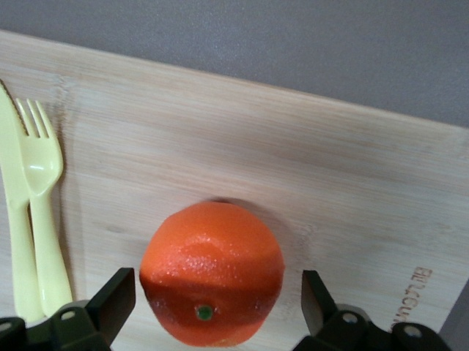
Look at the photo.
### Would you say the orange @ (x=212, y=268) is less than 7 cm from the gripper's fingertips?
Yes

